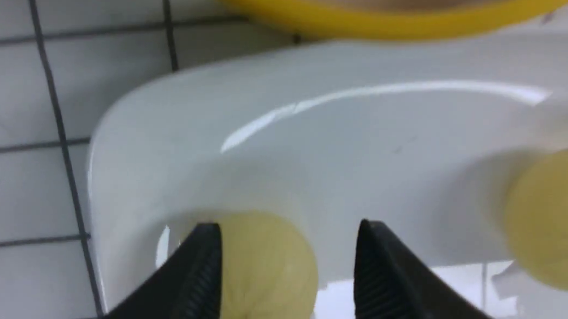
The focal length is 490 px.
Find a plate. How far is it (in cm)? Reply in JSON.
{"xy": [332, 133], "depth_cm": 19.9}
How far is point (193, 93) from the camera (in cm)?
18.4
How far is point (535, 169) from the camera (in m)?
0.199
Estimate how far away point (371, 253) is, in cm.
9.9
